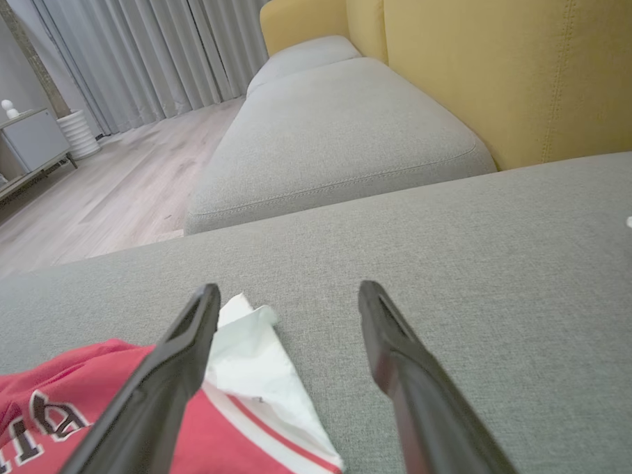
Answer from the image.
camera depth of the spot at [62, 119]:
2769mm
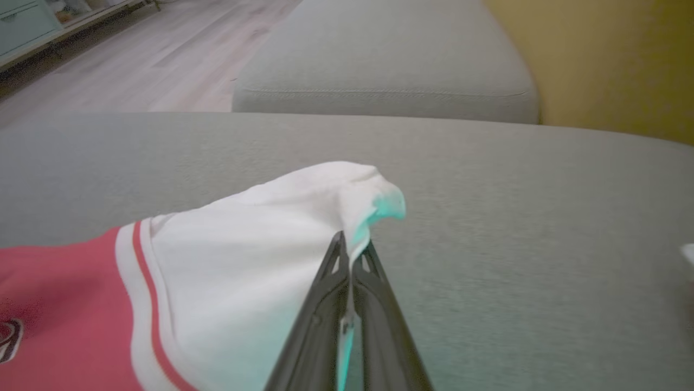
camera depth of the spot at [97, 43]:
1829mm
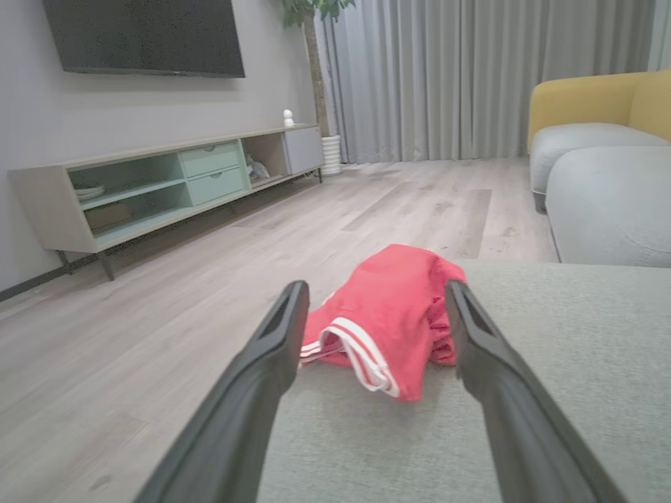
camera depth of the spot at [208, 315]:
1199mm
